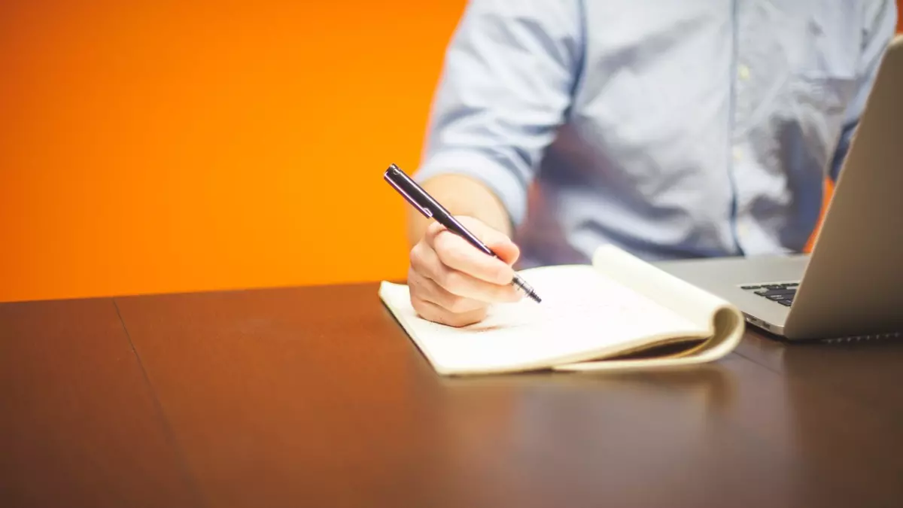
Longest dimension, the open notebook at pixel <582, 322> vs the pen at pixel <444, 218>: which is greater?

The open notebook

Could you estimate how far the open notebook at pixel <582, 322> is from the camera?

Approx. 80.7 centimetres

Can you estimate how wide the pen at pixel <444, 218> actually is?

Approx. 0.9 centimetres

